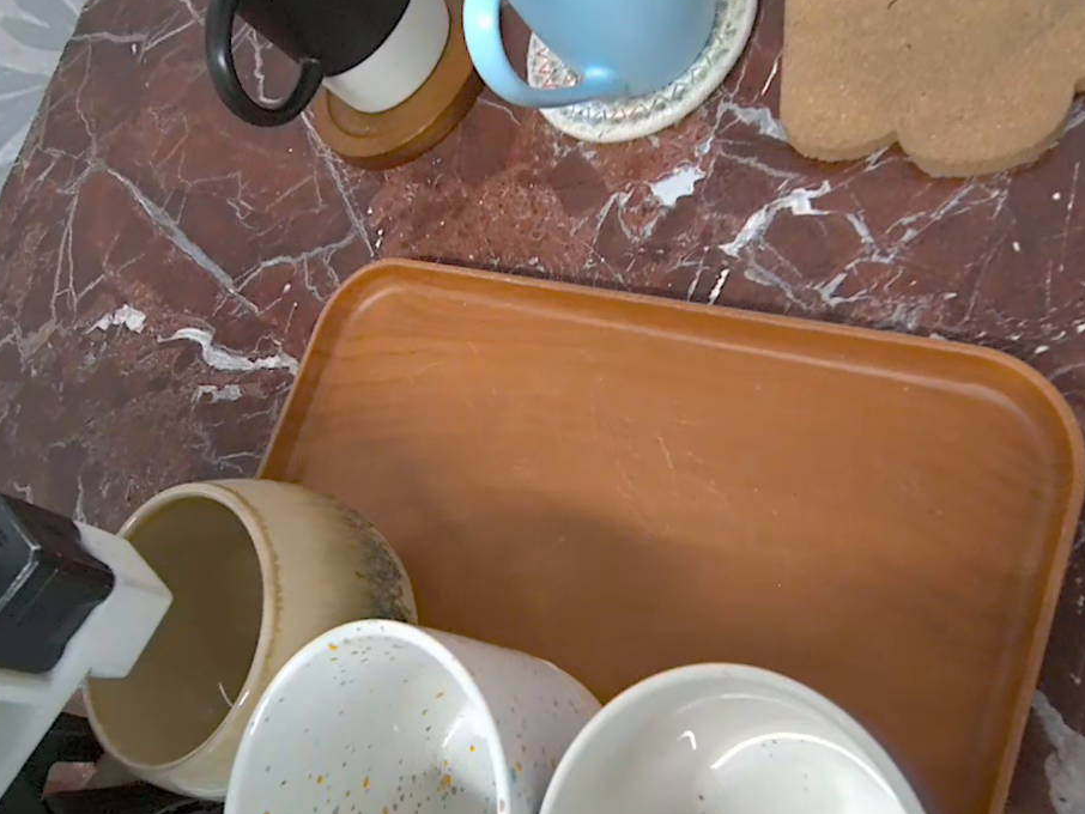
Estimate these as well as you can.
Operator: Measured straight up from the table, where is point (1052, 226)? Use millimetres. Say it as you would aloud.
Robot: Zero millimetres.
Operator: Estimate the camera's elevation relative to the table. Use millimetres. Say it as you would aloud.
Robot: Two hundred sixty-six millimetres.
